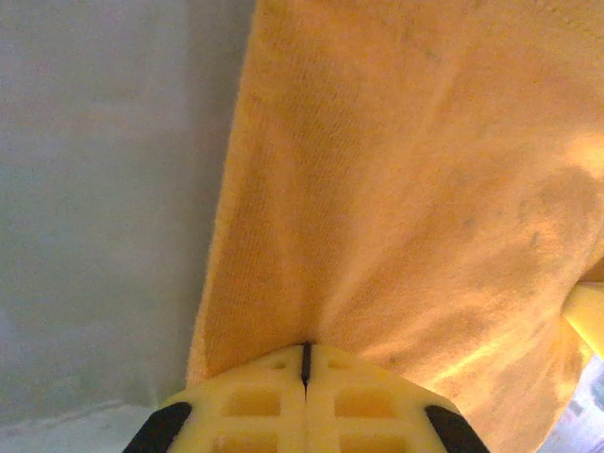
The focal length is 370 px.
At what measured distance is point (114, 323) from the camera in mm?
64

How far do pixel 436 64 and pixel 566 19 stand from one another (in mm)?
47

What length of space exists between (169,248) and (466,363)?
0.119 m

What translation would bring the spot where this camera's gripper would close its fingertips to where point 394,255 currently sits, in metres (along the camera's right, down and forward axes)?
(0.023, -0.022, 0.002)

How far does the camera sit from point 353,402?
7.2 centimetres

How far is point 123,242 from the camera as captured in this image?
0.059 meters

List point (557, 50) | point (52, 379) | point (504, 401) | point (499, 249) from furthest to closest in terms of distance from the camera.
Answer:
point (504, 401) > point (499, 249) > point (557, 50) > point (52, 379)

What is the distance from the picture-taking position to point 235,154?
0.207 ft

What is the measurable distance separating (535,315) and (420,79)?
0.123 meters

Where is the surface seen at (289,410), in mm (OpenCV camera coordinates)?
(-2, 31, 63)

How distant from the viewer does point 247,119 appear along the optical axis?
0.062 meters

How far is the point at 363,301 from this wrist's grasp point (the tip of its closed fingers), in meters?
0.018

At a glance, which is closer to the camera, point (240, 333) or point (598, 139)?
point (240, 333)

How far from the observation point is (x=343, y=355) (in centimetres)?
8.3

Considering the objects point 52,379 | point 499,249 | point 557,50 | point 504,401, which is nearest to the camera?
point 52,379

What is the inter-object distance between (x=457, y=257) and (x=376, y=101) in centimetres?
6.1

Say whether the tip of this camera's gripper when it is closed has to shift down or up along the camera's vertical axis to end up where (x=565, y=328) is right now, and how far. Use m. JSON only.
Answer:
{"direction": "down", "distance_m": 0.021}

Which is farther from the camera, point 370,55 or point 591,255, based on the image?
point 591,255

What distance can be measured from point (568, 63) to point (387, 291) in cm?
8.4

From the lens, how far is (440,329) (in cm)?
11.9

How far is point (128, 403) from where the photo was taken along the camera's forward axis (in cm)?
7.3

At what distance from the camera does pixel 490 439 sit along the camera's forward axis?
0.173 metres

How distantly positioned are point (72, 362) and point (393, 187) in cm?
7.3

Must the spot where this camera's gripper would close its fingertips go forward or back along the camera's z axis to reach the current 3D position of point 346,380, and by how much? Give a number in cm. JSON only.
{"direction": "back", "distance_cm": 2.3}

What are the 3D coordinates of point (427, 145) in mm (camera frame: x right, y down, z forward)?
(30, -19, 89)

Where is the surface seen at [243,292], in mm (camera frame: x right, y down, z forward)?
(-12, 13, 74)
